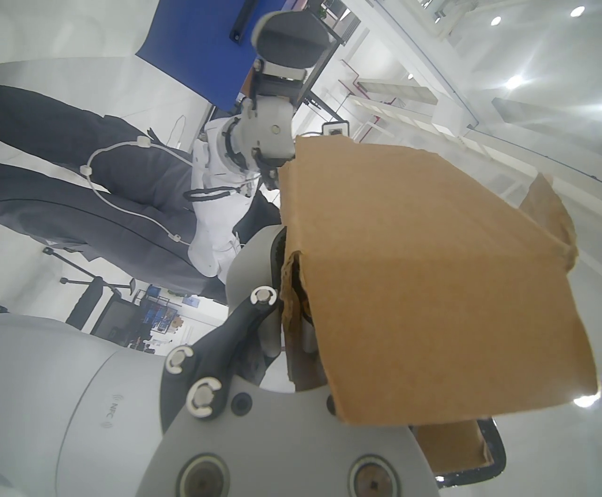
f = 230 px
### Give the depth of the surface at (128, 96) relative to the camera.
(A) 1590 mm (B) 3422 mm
A

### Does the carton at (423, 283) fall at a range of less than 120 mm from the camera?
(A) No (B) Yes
B

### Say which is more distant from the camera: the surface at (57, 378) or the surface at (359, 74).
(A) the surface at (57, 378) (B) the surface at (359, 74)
B

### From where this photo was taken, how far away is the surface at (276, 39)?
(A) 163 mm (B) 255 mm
A

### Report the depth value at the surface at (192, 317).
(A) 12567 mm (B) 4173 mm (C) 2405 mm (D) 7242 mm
B

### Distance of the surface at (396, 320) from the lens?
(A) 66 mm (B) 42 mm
A

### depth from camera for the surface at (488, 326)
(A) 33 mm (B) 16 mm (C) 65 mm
C

